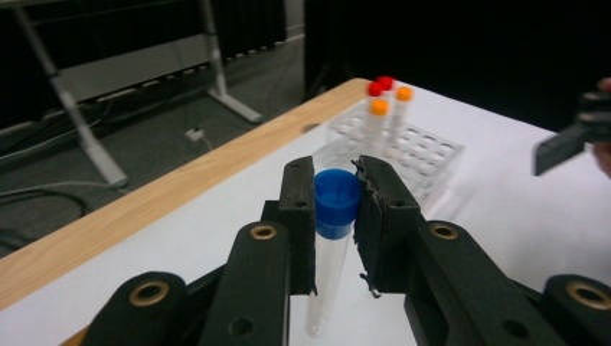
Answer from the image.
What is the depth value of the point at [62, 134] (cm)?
161.6
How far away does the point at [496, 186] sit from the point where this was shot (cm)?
43.1
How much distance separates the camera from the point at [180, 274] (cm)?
32.8
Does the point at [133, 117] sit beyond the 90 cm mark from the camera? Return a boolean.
true
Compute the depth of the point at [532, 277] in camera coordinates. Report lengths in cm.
32.4
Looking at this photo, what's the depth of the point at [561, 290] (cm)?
5.4
